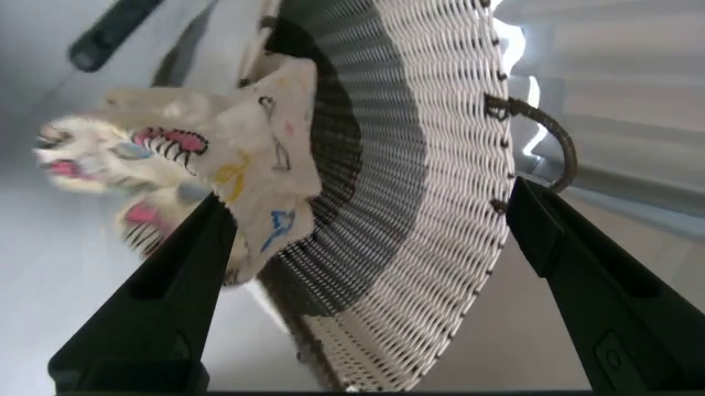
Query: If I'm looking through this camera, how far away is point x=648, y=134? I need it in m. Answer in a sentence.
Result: The depth of point x=648, y=134 is 1.000 m.
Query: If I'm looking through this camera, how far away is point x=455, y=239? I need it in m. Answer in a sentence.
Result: The depth of point x=455, y=239 is 0.497 m.
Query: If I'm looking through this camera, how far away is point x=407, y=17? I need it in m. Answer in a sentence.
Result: The depth of point x=407, y=17 is 0.394 m.
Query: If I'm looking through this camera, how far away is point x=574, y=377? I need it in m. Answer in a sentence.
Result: The depth of point x=574, y=377 is 0.811 m.
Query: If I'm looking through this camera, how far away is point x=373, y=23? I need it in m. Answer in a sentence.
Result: The depth of point x=373, y=23 is 0.433 m.
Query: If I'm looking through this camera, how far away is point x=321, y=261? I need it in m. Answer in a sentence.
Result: The depth of point x=321, y=261 is 0.624 m.
